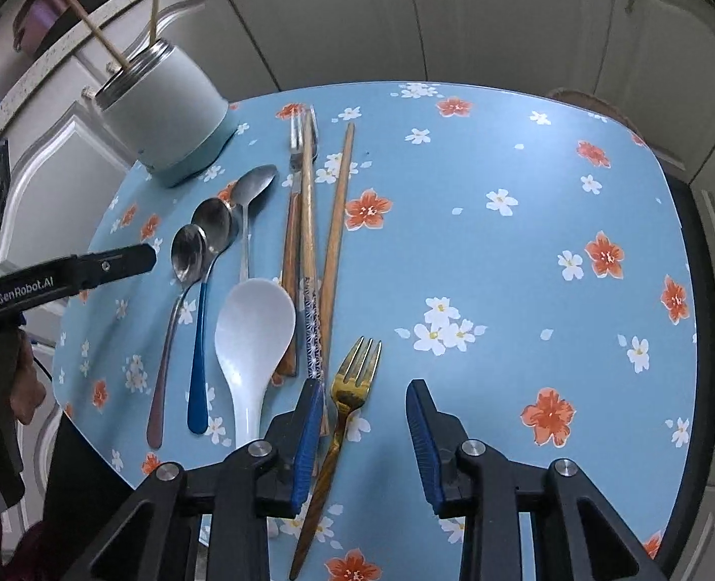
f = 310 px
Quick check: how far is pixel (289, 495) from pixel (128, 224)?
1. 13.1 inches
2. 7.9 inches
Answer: 1
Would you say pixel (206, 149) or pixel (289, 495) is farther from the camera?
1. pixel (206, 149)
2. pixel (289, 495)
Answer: 1
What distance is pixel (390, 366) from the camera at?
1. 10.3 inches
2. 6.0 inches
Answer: 2
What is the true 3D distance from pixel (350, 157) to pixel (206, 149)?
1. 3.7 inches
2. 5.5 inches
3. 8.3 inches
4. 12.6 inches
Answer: 2
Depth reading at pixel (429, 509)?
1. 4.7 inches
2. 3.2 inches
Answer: 1
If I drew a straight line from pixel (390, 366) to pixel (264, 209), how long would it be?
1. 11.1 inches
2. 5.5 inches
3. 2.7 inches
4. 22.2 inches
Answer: 2
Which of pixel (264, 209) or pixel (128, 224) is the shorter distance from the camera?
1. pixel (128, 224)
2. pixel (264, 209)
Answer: 2
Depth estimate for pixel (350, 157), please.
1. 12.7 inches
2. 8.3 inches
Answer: 2
